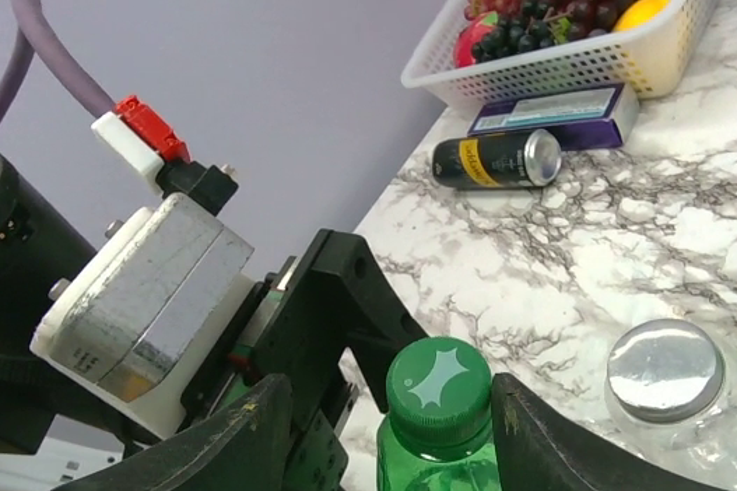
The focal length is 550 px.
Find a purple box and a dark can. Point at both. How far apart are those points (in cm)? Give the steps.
Purple box: pixel (590, 118), depth ≈ 53.0 cm
Dark can: pixel (518, 158), depth ≈ 54.8 cm
Difference in the image plane ≈ 7.6 cm
Depth difference = 54.8 - 53.0 = 1.8 cm
Distance = √(difference in the image plane² + depth difference²) = √(7.6² + 1.8²) = 7.8 cm
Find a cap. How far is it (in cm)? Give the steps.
Pixel: (664, 365)
Edge pixels: (620, 403), (709, 339)
Size in pixels = √((709 - 620)² + (403 - 339)²) = 110 px
Physical size ≈ 5.2 cm
Depth = focal length × physical size / size in pixels = 550 × 5.2 / 110 = 26.0 cm
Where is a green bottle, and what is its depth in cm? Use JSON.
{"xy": [438, 470], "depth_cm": 17.0}
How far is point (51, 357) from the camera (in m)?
0.115
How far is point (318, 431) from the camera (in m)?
0.213
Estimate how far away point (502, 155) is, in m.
0.563
